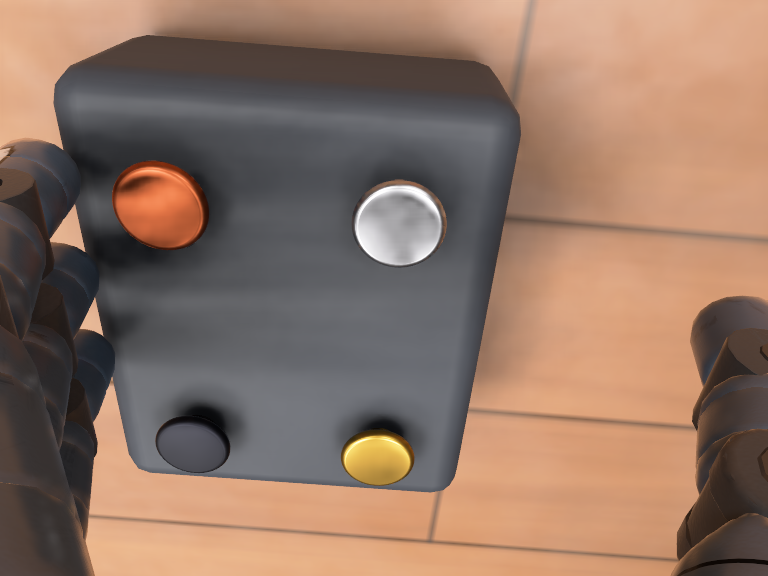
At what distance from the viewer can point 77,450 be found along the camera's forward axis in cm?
11.5

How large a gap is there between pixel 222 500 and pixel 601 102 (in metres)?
0.214

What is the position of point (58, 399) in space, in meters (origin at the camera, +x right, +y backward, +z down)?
(-0.053, -0.098, 0.018)

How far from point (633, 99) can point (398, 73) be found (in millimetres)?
73

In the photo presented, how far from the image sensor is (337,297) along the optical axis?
0.474 feet

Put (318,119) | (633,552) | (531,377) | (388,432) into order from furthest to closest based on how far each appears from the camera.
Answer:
(633,552)
(531,377)
(388,432)
(318,119)

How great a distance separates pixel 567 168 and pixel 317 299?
0.086 meters

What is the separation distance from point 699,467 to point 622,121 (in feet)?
0.346

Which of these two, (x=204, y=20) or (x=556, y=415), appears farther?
(x=556, y=415)

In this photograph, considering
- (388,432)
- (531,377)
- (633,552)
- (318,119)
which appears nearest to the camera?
(318,119)

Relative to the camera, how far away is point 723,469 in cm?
8.6

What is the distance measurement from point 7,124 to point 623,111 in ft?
0.581

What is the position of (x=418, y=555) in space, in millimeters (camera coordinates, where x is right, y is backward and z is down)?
(16, -276, 122)

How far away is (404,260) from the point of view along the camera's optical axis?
0.129 metres

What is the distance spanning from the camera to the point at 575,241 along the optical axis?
0.190 metres

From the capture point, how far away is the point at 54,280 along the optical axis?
11.9cm

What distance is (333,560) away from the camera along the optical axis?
0.917 feet

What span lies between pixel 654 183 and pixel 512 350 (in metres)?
0.072

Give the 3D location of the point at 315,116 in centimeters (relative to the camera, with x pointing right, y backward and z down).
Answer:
(-1.4, -12.2, -3.5)

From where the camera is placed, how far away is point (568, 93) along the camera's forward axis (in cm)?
16.7

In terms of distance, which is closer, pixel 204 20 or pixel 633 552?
pixel 204 20

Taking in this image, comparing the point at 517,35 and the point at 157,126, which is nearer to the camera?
the point at 157,126

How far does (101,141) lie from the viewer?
0.126m
